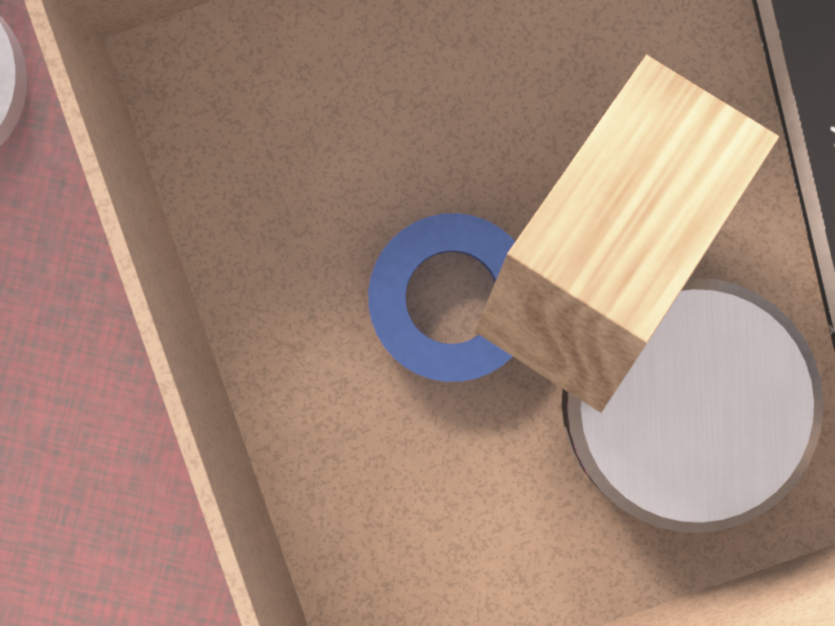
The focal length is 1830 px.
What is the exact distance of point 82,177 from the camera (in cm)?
64.3

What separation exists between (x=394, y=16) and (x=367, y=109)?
34mm

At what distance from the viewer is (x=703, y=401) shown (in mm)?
605

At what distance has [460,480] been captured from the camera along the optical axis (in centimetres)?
64.0

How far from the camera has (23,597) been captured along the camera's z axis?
2.109ft

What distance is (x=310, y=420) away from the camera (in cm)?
64.0

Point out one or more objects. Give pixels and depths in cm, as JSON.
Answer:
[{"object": "can", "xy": [705, 415], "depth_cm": 60.5}]

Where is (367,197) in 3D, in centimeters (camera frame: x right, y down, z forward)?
(-1.8, -4.0, 64.0)

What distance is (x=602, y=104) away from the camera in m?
0.64

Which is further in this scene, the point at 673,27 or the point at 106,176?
the point at 673,27

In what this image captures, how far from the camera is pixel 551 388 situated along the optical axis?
0.64 meters

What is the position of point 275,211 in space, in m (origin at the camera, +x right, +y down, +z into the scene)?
(-0.050, -0.035, 0.640)

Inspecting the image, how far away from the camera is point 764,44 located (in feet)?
2.10

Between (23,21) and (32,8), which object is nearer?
(32,8)

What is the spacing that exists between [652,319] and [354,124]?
156 mm

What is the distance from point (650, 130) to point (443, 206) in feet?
0.35
